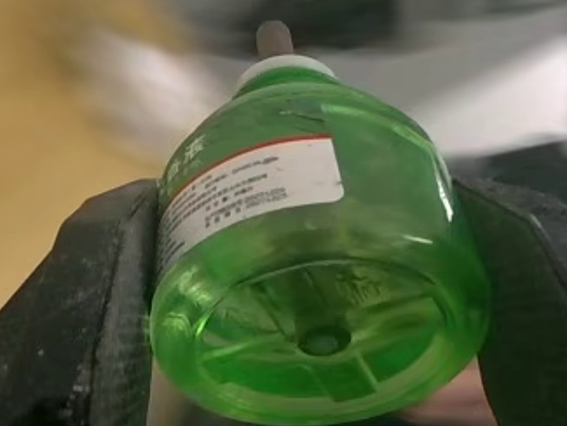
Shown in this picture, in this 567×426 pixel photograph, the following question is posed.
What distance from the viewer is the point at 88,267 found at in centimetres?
7.2

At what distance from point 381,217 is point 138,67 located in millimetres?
340

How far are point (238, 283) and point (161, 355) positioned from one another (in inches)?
0.62

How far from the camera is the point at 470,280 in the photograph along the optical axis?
8.0cm

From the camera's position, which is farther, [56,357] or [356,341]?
[356,341]

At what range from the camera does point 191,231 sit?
7.9cm

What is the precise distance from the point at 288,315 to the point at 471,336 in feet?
0.072

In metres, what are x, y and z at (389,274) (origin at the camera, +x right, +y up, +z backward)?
(0.012, -0.007, -0.077)

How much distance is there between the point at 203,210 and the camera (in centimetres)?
8.0

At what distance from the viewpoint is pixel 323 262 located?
7.6 cm

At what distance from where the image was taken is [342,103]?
90 millimetres

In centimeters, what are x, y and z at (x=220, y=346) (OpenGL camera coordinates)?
(-0.8, -1.6, -8.6)

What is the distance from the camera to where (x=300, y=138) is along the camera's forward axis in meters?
0.083

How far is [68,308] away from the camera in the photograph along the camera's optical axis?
0.066 metres

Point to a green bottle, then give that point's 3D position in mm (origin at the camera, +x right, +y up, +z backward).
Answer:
(307,261), at (3, -5, -76)

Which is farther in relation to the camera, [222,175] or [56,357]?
[222,175]

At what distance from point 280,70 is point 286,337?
0.155ft
